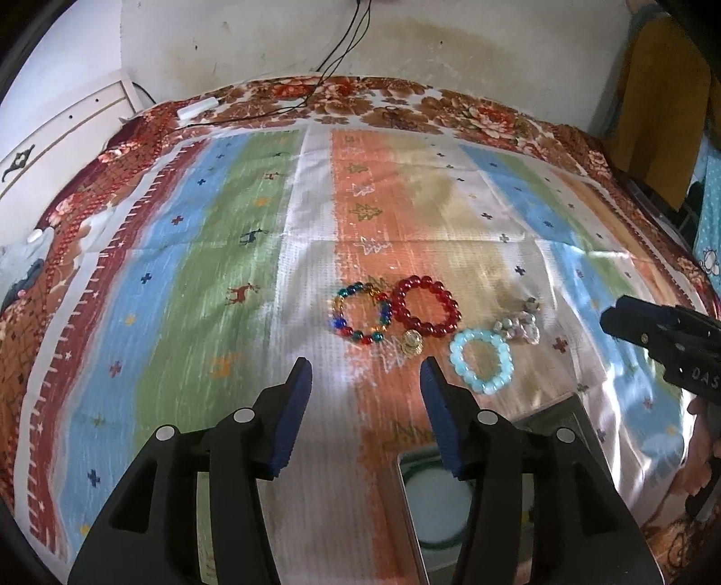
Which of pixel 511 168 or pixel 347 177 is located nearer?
pixel 347 177

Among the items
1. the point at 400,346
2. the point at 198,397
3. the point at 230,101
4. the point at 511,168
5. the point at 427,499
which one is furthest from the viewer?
the point at 230,101

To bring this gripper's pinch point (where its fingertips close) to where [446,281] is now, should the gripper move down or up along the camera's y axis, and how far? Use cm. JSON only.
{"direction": "up", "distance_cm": 5.3}

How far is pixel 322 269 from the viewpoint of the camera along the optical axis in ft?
0.96

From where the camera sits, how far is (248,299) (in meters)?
0.26

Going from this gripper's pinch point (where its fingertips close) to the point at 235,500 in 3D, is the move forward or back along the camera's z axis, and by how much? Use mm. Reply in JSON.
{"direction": "back", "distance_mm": 86}

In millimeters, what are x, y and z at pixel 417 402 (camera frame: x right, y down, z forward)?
(43, 87, 213)

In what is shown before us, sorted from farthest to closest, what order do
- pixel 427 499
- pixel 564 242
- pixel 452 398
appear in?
1. pixel 564 242
2. pixel 427 499
3. pixel 452 398

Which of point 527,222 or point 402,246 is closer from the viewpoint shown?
point 402,246

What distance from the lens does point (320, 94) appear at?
706mm

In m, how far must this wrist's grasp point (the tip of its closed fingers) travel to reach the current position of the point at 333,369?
0.10

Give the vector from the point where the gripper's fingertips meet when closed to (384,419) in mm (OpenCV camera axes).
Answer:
(15, 61, 70)

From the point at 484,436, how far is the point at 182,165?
640 mm

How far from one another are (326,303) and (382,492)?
176mm

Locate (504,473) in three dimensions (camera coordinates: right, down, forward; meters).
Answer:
(0.035, 0.044, 0.053)

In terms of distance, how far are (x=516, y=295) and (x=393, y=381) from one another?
191 millimetres

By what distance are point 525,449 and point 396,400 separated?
0.15 meters

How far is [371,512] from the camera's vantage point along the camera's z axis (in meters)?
0.15

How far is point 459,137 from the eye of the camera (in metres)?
0.67

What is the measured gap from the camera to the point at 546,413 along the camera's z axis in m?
0.14

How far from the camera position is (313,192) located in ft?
1.28

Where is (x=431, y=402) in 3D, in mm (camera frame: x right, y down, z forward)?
(27, 42, 103)

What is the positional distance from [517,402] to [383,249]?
0.22 m

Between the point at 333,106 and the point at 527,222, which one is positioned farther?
the point at 333,106

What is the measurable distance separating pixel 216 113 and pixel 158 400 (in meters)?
0.84

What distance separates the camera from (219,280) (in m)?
0.27

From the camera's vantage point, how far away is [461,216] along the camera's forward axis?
386 millimetres
